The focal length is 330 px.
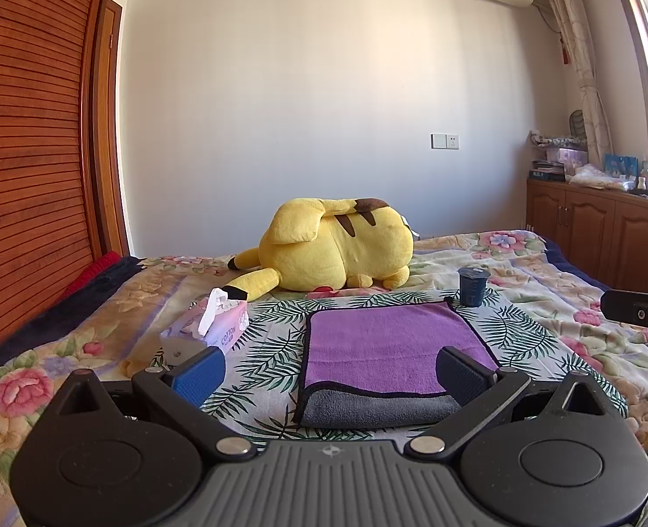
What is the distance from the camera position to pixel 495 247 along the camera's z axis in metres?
1.001

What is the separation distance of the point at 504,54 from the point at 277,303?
6.566 ft

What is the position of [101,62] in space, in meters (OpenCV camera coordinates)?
(-1.275, -1.152, 1.277)

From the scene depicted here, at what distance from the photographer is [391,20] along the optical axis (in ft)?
4.775

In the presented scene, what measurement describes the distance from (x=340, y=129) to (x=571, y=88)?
1.595m

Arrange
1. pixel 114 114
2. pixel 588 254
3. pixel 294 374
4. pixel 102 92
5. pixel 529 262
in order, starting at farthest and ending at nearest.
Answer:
pixel 114 114
pixel 102 92
pixel 588 254
pixel 529 262
pixel 294 374

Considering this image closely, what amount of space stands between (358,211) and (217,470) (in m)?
0.771

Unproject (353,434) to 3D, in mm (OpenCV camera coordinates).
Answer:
(30, 181, 313)

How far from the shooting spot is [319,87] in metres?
1.570

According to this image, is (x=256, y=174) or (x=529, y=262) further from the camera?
(x=256, y=174)

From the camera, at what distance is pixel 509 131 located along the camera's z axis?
1.633 m

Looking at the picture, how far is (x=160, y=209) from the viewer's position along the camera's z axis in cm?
172.6

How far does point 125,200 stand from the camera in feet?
5.562

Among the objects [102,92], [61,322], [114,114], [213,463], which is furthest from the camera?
[114,114]

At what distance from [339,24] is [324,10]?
0.411 feet

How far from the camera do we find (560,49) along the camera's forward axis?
4.703 ft

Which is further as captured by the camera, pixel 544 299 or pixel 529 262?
pixel 529 262

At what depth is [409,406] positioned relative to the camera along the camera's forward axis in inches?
12.97

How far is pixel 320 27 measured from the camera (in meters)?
1.465

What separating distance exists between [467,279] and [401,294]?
0.148m

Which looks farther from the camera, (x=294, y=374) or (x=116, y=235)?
(x=116, y=235)

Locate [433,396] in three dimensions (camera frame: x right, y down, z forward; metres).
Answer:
(0.130, 0.157, 0.352)

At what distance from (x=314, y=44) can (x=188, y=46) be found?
2.355ft
